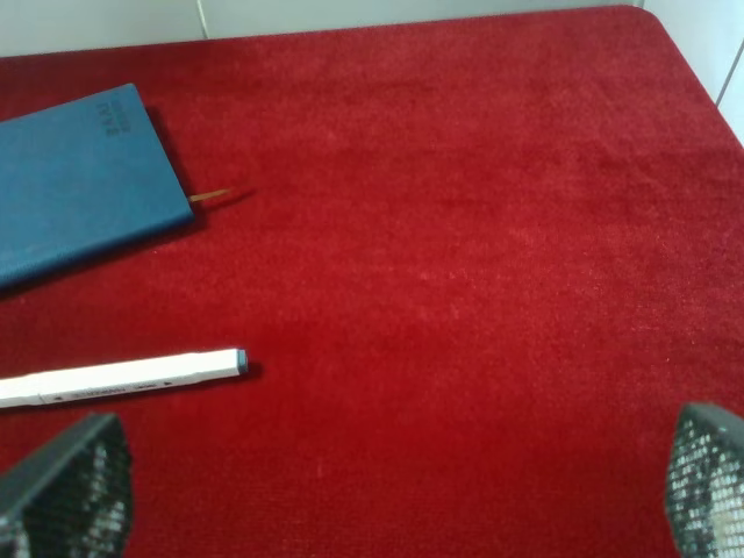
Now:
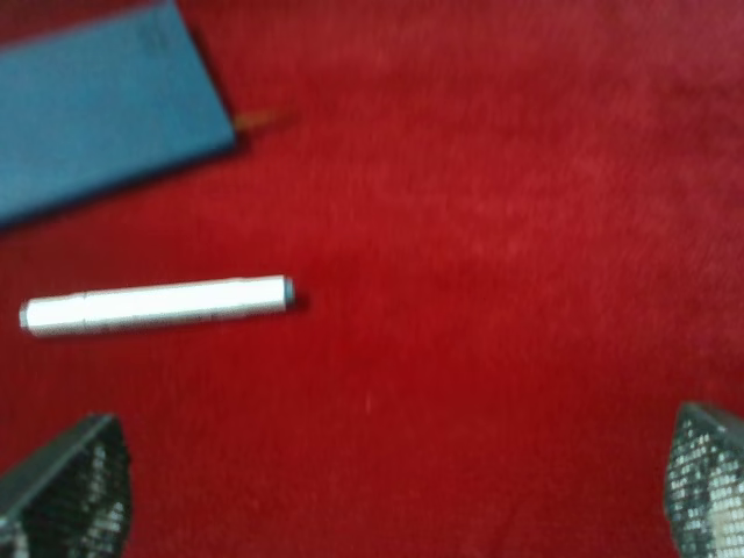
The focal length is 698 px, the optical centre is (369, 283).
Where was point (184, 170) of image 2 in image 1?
[141, 245]
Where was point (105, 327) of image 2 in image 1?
[59, 399]
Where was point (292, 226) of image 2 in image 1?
[246, 296]
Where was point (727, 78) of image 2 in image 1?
[648, 152]
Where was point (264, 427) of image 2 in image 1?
[217, 494]
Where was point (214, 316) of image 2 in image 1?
[168, 384]
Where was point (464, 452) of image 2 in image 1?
[412, 512]
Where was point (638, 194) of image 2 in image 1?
[570, 260]
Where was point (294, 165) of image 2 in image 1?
[248, 238]
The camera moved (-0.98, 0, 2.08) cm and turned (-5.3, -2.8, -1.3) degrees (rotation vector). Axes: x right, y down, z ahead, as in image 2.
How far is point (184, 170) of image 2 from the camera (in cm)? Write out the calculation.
In image 1: (141, 245)
Lens distortion: small
Without the rotation = (141, 245) rotated by (5.3, 2.8, 1.3) degrees = (178, 176)
Disparity in x = 178 - 184 = -6 px, too small to triangulate
Depth by eye ~ 47.0 cm
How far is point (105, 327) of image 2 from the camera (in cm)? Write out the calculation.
In image 1: (59, 399)
Lens distortion: small
Without the rotation = (59, 399) rotated by (5.3, 2.8, 1.3) degrees = (100, 325)
Disparity in x = 100 - 105 = -5 px, too small to triangulate
Depth by eye ~ 40.0 cm
